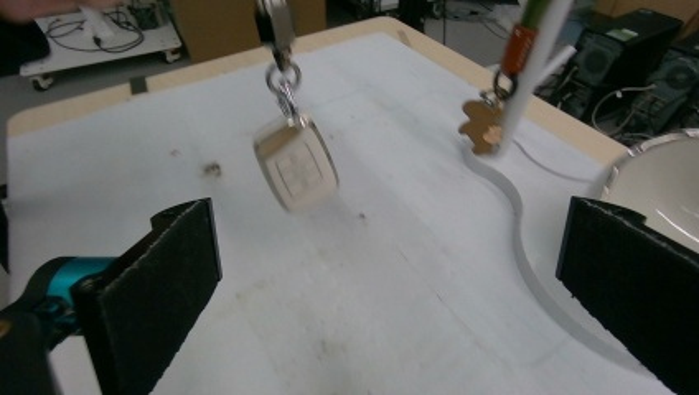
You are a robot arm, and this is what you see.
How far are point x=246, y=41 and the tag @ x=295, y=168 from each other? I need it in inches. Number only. 72.2
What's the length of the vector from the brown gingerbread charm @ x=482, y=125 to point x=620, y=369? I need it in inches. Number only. 8.2
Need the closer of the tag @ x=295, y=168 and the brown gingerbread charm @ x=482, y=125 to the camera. tag
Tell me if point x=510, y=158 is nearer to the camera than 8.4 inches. nope
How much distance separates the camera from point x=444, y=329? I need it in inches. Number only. 9.7
